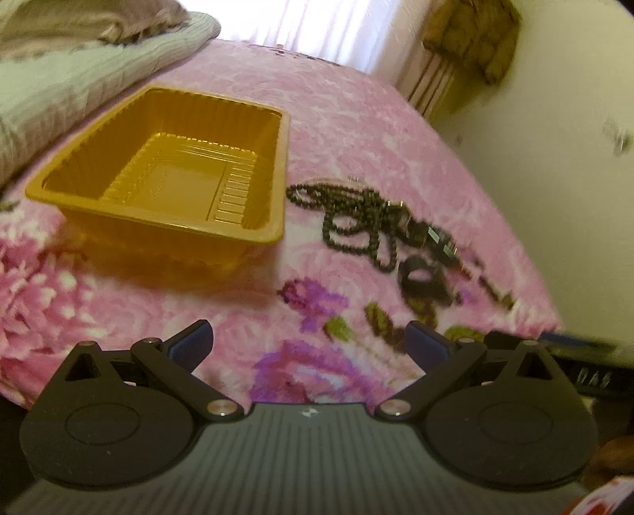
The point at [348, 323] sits 23.5 cm from the camera.
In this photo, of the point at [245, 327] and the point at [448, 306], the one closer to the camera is the point at [245, 327].
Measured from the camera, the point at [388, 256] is 31.5 cm away.
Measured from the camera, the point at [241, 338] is 19.6 cm away.
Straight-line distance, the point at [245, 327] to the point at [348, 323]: 8.3 cm.
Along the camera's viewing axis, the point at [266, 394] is 17.3 cm out.
